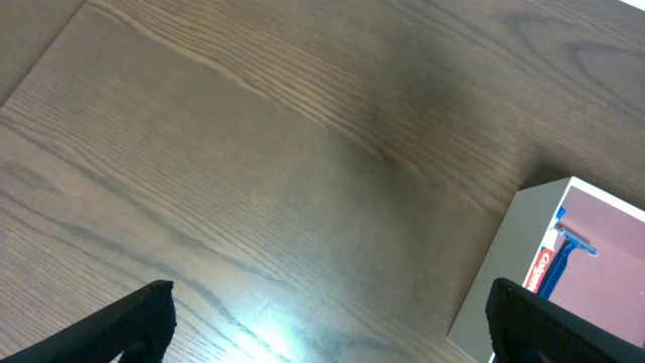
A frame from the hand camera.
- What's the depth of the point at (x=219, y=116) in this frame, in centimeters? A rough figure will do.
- 40 centimeters.
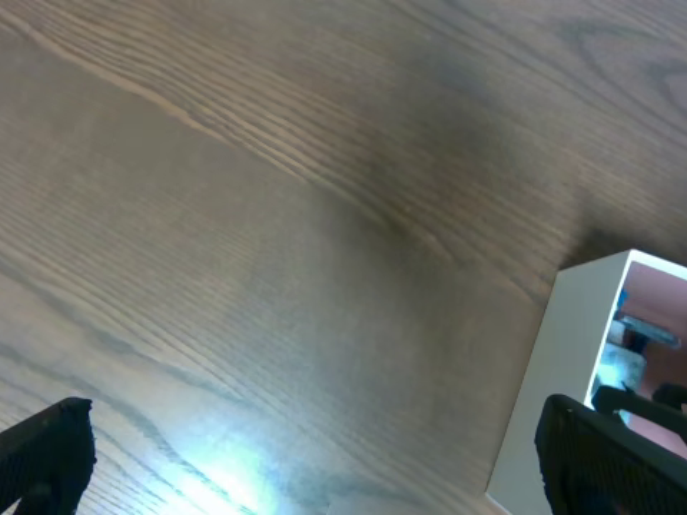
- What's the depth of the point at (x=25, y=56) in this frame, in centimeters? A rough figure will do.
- 40 centimeters.
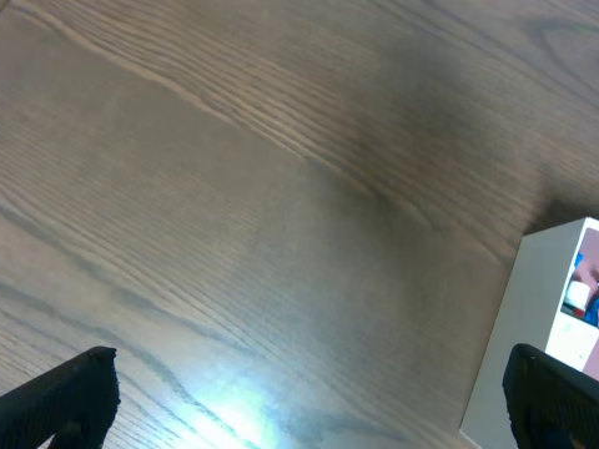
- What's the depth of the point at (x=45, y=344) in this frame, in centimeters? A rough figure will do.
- 37 centimeters.
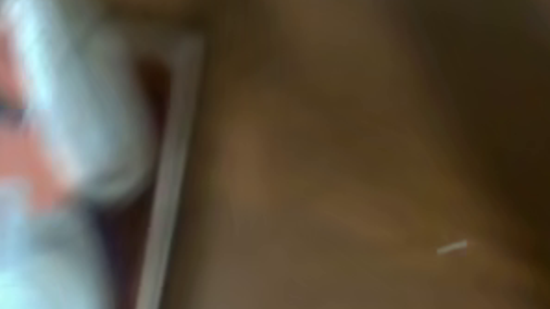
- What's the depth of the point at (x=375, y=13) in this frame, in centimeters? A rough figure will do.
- 38 centimeters.
